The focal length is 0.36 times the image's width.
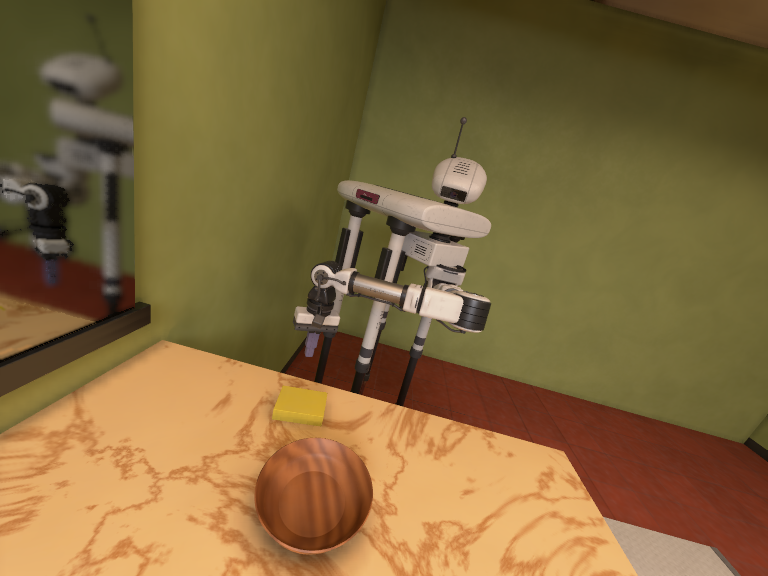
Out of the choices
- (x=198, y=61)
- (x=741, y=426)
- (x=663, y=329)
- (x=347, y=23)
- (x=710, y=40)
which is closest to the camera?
(x=198, y=61)

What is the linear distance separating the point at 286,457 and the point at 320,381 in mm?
911

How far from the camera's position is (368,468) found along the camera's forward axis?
1.940ft

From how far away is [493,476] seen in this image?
2.138ft

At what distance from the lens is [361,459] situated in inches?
23.88

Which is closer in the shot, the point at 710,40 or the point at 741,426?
the point at 710,40

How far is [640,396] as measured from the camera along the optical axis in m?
2.848

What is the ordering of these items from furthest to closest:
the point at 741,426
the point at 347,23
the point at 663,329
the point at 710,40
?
the point at 741,426 > the point at 663,329 > the point at 710,40 > the point at 347,23

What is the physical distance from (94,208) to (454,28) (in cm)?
256.1

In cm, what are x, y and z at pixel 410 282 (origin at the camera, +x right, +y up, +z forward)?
(24.2, 5.0, 270.9)

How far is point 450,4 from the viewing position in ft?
6.834

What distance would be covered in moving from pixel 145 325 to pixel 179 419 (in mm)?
247

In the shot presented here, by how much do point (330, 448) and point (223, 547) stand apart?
0.205 metres

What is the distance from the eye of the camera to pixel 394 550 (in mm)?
468

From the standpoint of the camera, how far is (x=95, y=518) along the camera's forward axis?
41.1 cm

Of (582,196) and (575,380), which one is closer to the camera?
(582,196)

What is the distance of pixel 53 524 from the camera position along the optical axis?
0.394m

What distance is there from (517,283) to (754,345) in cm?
214.7

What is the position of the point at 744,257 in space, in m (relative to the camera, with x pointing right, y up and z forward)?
(2.923, 0.247, 2.404)

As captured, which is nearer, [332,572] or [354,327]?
[332,572]

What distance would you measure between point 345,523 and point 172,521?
25.2cm

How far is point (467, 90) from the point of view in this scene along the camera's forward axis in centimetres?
222.7

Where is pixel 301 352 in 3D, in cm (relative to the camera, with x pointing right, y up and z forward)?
(-67.9, -53.0, 243.8)
